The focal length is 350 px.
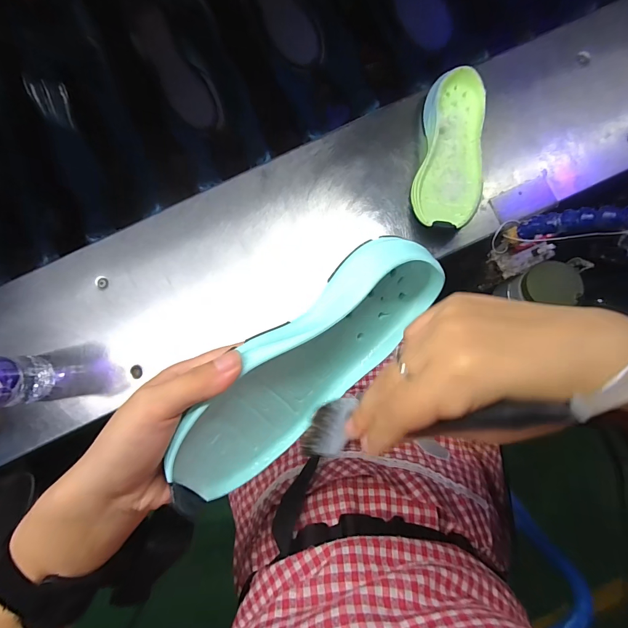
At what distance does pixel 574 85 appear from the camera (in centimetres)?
52.0

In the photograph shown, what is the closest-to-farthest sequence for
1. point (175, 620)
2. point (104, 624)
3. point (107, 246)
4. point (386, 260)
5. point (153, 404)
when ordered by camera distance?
point (153, 404) → point (386, 260) → point (104, 624) → point (175, 620) → point (107, 246)

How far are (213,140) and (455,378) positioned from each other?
1.858 ft

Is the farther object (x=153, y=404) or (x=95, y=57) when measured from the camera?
(x=95, y=57)

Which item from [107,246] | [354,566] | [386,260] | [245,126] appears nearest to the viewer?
[386,260]

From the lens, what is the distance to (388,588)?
235 millimetres

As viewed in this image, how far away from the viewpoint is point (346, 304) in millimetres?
222

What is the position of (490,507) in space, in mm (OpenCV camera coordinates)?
(179, 196, 356)

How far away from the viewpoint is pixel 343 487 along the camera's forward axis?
0.327 m

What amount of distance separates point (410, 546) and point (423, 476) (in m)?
0.074

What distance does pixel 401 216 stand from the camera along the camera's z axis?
1.628 feet

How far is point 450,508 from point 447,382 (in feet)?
0.815

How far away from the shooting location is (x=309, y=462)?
0.355m

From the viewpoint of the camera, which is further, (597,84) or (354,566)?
(597,84)

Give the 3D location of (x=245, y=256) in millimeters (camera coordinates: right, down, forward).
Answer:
(-97, -82, 500)

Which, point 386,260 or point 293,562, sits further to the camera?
point 293,562

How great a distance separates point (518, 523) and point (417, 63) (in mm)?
757

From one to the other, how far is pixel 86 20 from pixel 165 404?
76.9 cm

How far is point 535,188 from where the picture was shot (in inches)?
19.71

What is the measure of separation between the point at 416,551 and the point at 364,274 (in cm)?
22.5

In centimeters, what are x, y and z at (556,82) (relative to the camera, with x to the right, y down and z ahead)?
(36.0, -34.2, 52.0)

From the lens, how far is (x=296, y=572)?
0.895 feet

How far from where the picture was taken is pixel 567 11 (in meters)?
0.564
